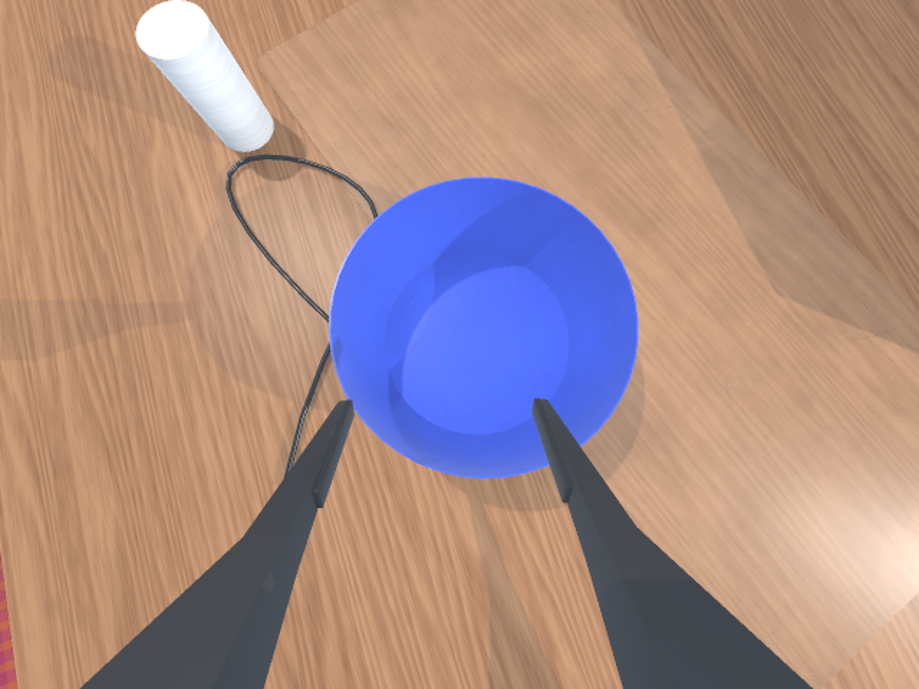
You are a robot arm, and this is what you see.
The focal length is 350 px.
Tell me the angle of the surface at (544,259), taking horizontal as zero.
68°
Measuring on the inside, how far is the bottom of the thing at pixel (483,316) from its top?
2.6 inches
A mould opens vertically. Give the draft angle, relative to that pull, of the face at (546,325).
90°
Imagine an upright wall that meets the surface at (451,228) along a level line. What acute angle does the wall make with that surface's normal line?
73°
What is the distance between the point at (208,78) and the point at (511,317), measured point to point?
9.8 inches
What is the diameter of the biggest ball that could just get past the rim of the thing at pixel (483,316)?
6.4 inches
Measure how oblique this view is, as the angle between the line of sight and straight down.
10°
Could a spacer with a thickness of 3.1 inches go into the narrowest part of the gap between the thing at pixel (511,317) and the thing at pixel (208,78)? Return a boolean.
true
